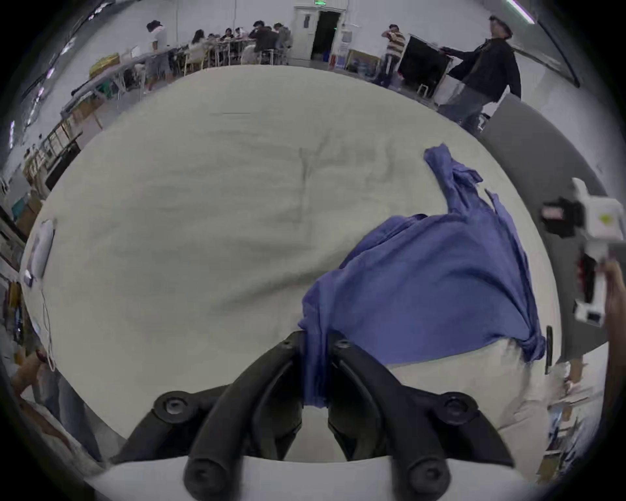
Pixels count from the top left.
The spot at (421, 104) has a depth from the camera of 76.9 cm.
